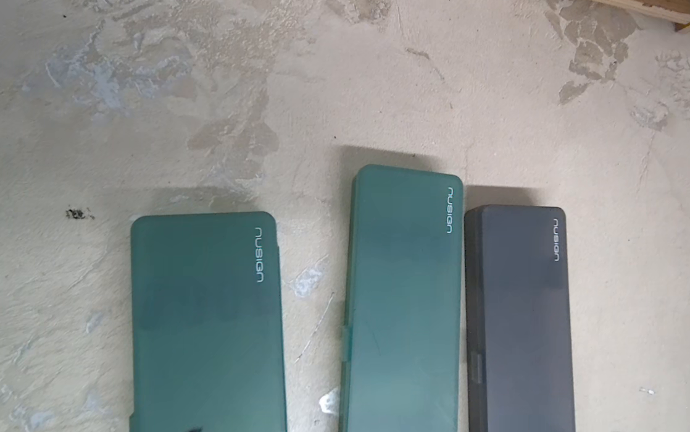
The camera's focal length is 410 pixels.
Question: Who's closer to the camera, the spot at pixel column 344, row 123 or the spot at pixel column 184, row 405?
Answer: spot at pixel column 184, row 405

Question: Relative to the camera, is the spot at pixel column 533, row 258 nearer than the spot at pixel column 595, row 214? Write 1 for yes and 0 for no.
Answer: 1

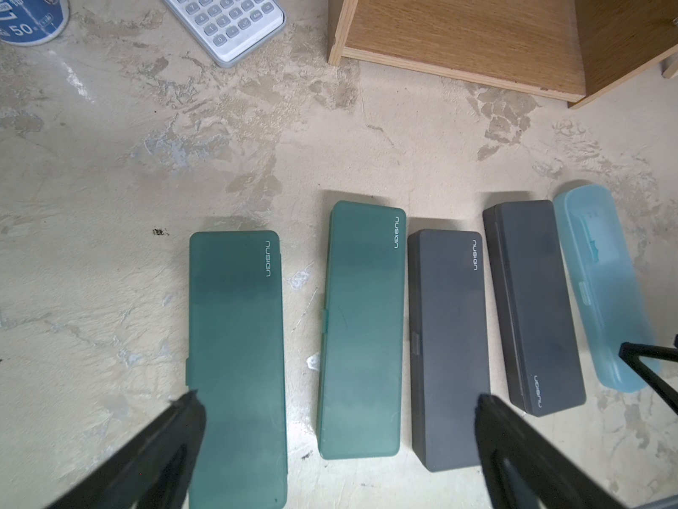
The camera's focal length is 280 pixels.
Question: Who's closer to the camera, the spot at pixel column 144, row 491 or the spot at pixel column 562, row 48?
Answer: spot at pixel column 144, row 491

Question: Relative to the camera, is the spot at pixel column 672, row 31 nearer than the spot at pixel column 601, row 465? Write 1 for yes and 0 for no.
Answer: 1

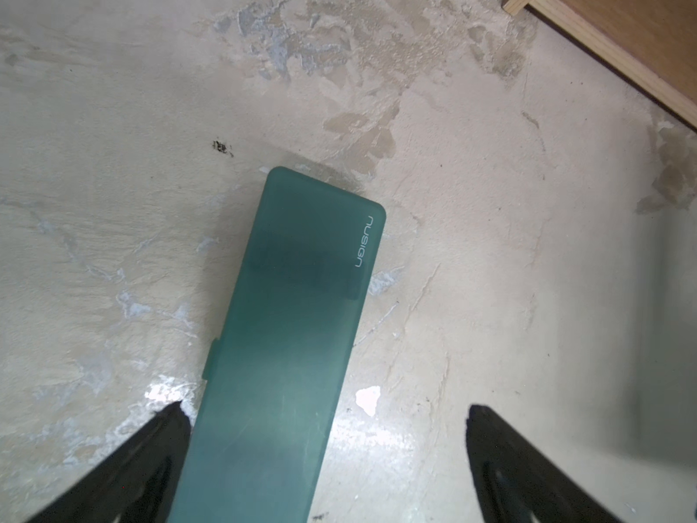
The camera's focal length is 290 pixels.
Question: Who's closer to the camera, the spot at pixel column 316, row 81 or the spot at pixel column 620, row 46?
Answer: spot at pixel column 316, row 81

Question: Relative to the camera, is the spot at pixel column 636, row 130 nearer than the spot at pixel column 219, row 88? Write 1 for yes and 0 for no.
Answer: 0

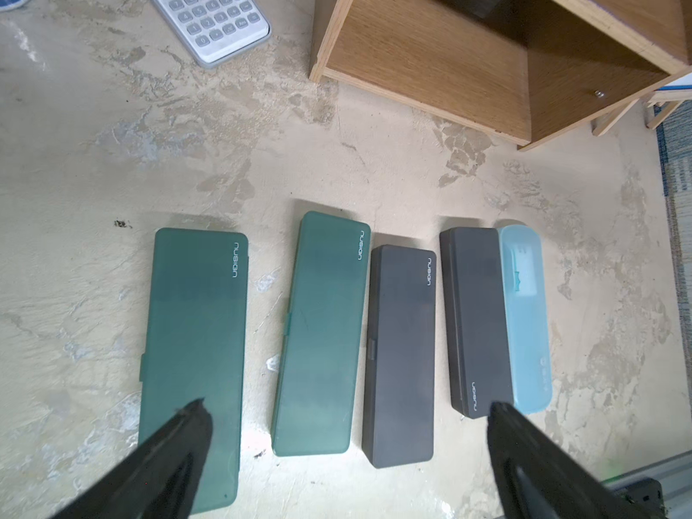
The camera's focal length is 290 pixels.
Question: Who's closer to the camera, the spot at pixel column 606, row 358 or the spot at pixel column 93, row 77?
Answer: spot at pixel column 93, row 77

